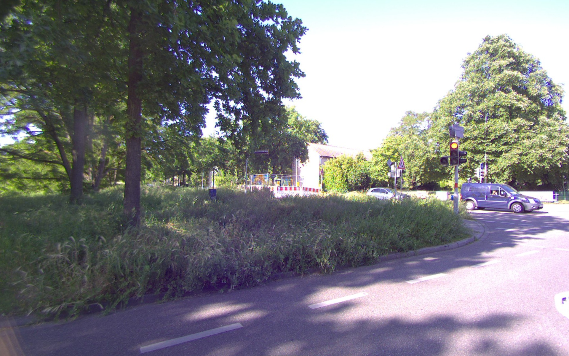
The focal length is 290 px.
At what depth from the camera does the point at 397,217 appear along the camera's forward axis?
7.57m

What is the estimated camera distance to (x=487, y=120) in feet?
93.0

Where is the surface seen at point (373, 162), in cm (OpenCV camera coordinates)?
(1275, -248, 4265)

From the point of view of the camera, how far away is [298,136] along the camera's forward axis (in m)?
32.8

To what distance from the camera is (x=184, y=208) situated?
27.0 ft

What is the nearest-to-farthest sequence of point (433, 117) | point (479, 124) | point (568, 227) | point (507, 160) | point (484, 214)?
point (568, 227) → point (484, 214) → point (507, 160) → point (479, 124) → point (433, 117)

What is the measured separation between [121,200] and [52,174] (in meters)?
21.4

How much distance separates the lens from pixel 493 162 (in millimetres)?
28453

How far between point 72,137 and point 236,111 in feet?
27.5

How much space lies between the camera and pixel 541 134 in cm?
2436

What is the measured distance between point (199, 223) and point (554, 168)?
112ft

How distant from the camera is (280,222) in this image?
282 inches

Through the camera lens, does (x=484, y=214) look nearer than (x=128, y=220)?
No

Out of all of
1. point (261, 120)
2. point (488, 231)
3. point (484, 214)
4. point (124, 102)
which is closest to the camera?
point (124, 102)

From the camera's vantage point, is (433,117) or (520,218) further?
(433,117)

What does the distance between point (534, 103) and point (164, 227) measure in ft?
115

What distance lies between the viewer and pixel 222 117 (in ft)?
25.1

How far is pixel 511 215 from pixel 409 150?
62.9ft

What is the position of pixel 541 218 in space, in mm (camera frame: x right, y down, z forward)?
(11538, 1661, 13193)

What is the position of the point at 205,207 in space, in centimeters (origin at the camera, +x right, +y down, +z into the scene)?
(-248, 80, 888)

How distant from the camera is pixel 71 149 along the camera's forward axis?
39.2ft

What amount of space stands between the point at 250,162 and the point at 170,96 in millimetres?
27362

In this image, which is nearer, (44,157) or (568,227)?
(568,227)
